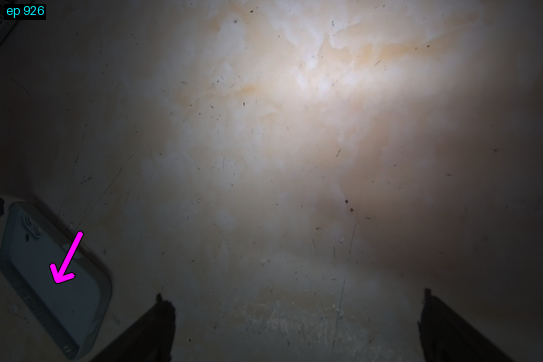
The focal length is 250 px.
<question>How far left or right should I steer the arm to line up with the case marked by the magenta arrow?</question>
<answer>With respect to the gripper tips, the lateral displacement of the case marked by the magenta arrow is 22.1 centimeters left.</answer>
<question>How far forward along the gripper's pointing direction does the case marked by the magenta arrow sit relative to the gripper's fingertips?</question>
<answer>To be level with the case marked by the magenta arrow, the gripper must still advance 10.9 centimeters.</answer>
